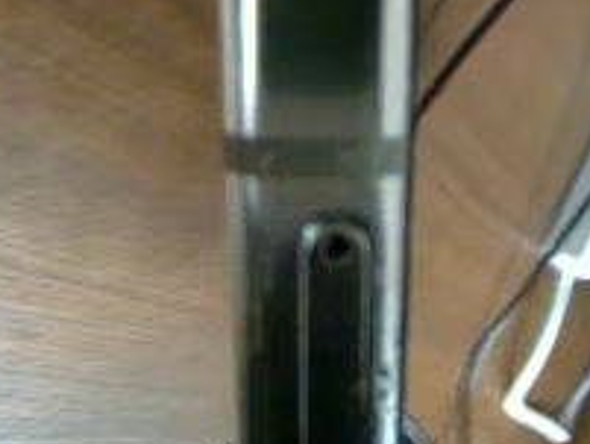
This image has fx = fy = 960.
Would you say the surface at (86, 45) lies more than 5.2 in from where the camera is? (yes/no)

Yes.

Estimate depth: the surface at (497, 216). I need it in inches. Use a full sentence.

The z-distance from the camera to the surface at (497, 216) is 18.1 in.

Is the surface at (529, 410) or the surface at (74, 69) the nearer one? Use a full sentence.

In this photo, of the surface at (529, 410) and the surface at (74, 69), the one closer to the camera is the surface at (74, 69).

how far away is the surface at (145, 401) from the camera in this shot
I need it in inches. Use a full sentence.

In camera coordinates, the surface at (145, 401) has a depth of 11.3 in.

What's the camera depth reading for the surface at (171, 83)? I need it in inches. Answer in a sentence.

The distance between the camera and the surface at (171, 83) comes out to 9.4 in.

